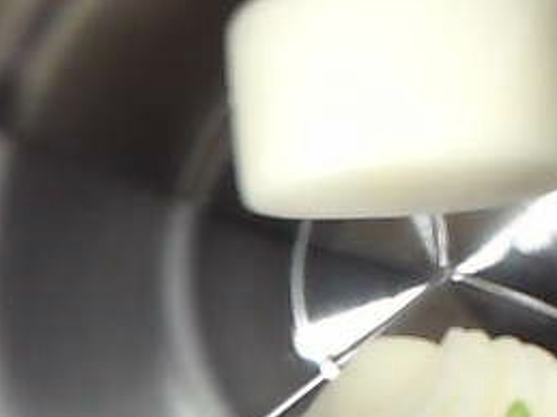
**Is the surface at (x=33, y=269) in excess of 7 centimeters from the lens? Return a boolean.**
True

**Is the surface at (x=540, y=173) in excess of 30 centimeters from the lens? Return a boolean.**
False

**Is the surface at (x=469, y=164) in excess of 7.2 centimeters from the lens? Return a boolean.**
True

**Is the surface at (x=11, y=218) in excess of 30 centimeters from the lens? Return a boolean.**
False

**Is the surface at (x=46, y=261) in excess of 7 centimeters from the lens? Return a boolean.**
True

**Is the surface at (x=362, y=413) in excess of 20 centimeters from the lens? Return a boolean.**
False

